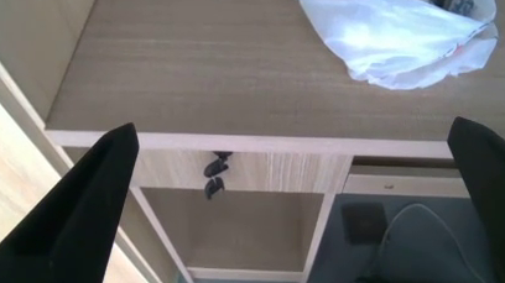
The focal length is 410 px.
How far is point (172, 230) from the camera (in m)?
0.762
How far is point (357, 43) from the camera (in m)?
0.398
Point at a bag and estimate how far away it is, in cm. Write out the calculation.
Position in the image: (406, 43)
Endpoints: (301, 5), (494, 5)
Apparent size = 494 - 301 = 193 px
Physical size: about 19.5 cm
Depth = focal length * physical size / apparent size = 410 * 19.5 / 193 = 41.4 cm
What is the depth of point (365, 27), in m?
0.388
